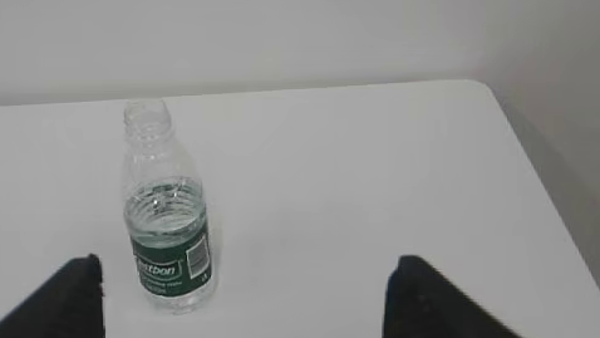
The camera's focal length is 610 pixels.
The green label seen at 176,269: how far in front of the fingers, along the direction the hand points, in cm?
26.9
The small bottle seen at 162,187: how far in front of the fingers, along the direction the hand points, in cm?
27.3
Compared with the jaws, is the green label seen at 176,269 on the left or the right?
left
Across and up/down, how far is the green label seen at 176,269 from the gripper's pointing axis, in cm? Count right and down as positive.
[-4.1, 18.7]
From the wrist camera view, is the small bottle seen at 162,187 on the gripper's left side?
Yes
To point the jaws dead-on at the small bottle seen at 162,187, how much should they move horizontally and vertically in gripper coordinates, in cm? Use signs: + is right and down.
[-4.7, 12.2]
